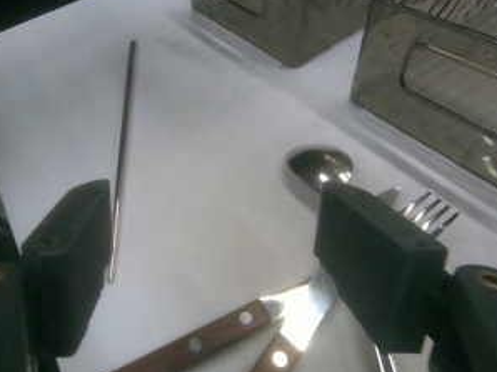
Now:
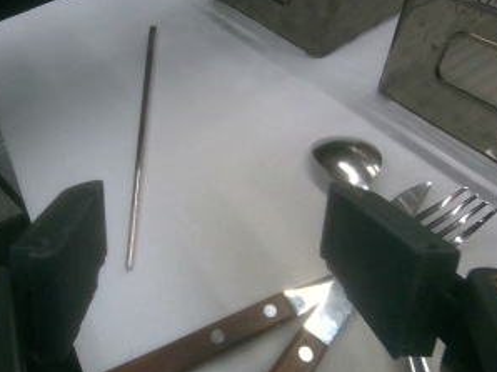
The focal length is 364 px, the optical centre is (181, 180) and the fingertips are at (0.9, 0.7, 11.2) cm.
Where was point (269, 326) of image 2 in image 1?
[245, 333]
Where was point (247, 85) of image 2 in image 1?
[225, 97]
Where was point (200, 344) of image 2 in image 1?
[180, 353]
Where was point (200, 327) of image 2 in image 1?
[180, 336]
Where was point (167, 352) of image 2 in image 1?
[148, 362]
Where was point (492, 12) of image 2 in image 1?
[447, 26]
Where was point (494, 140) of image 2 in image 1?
[458, 145]
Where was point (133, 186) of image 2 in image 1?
[114, 199]
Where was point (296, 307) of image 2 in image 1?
[271, 314]
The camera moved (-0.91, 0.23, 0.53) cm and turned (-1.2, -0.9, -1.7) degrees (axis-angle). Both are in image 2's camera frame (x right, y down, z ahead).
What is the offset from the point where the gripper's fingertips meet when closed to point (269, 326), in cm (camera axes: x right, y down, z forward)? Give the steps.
Match in image 1: (245, 333)
Lens distortion: small
With the camera's turn undone = (245, 333) rotated by (1.2, 0.9, 1.7) degrees = (246, 326)
Parallax in x = 246 − 269 = -23 px
Pixels from centre = 246 − 181 = 65 px
Depth = (focal length × move right − pixels from centre × move ahead) ÷ parallax = (364 × (-0.91) − 65 × 0.53) ÷ (-23) = (-331.24 − 34.45) ÷ (-23) = -365.69 ÷ (-23) = 15.9 cm
Right of the camera = (x − centre x) × depth ÷ focal length = (269 − 181) × 15.9 ÷ 364 = 3.8 cm
Down from the camera = (y − centre y) × depth ÷ focal length = (326 − 180) × 15.9 ÷ 364 = 6.4 cm
Offset = (right, down, depth) − fingertips = (3.8, 6.4, 15.9) − (0.9, 0.7, 11.2) = (2.9, 5.7, 4.7) cm
Is that point where the fingertips would close? no
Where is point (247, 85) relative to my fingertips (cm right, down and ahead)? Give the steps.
Match in image 1: (225, 97)
Lens distortion: small
With the camera's turn undone = (225, 97) rotated by (1.2, 0.9, 1.7) degrees = (234, 90)
Parallax in x = 234 − 247 = -13 px
Pixels from centre = 234 − 181 = 53 px
Depth = (focal length × move right − pixels from centre × move ahead) ÷ parallax = (364 × (-0.91) − 53 × 0.53) ÷ (-13) = (-331.24 − 28.09) ÷ (-13) = -359.33 ÷ (-13) = 27.6 cm
Right of the camera = (x − centre x) × depth ÷ focal length = (247 − 181) × 27.6 ÷ 364 = 5.0 cm
Down from the camera = (y − centre y) × depth ÷ focal length = (85 − 180) × 27.6 ÷ 364 = -7.2 cm
Offset = (right, down, depth) − fingertips = (5.0, -7.2, 27.6) − (0.9, 0.7, 11.2) = (4.1, -7.9, 16.4) cm
Is that point where the fingertips would close? no
